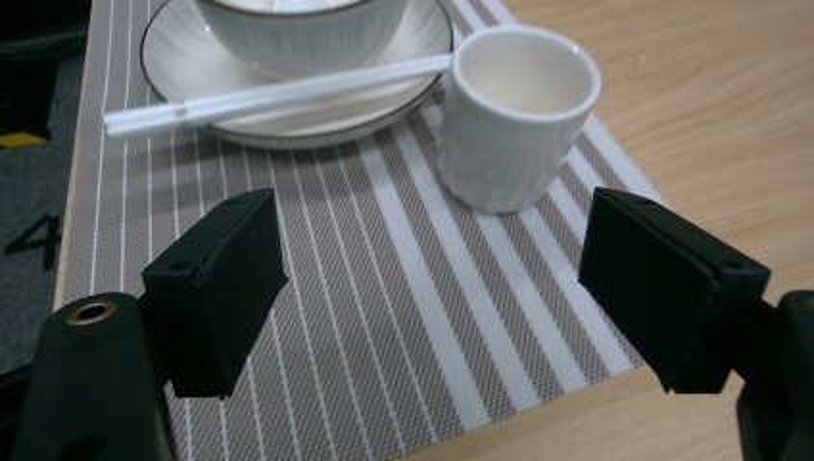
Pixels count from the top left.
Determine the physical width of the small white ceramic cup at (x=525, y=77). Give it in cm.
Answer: Maybe 5.9 centimeters.
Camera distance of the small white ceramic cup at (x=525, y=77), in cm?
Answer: 21.1 centimeters, roughly.
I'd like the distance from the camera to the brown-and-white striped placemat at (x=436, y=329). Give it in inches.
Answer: Looks like 7.3 inches.
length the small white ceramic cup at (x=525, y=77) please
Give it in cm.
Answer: It comes to about 8.9 centimeters.
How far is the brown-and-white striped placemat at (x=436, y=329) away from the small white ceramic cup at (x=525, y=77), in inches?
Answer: Around 5.2 inches.
